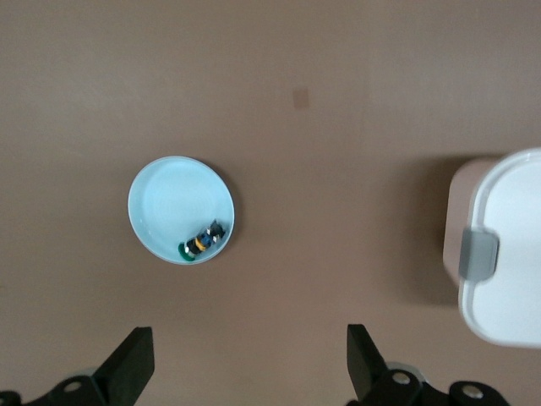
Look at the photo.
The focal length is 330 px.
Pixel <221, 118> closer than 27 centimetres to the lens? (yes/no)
No.

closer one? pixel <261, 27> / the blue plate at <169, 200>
pixel <261, 27>

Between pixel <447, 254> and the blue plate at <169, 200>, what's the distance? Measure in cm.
45.5

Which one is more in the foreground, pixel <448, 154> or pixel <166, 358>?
pixel <448, 154>

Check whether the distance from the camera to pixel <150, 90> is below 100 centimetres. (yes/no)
Yes.

